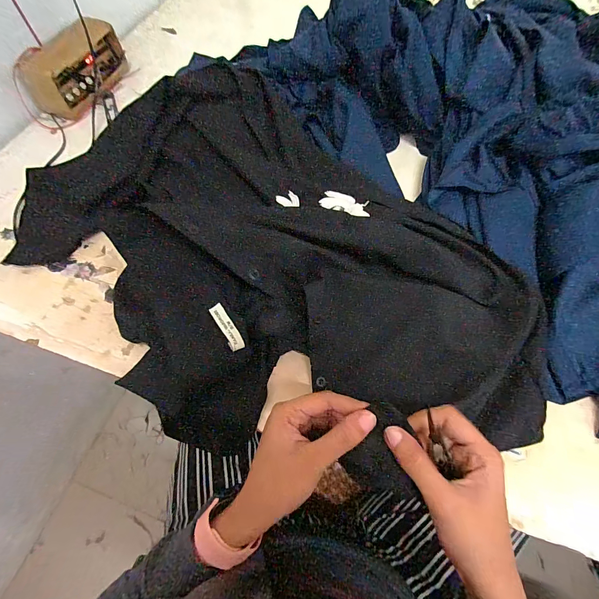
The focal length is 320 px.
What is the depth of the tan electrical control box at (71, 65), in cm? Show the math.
Opposite edges: (31, 99), (120, 42)
Real size ≈ 19.2 cm
Size in the image = √((120 - 31)² + (99 - 42)²) = 106 px
Distance = focal length × real size / size in the image = 320 × 19.2 / 106 = 58.0 cm
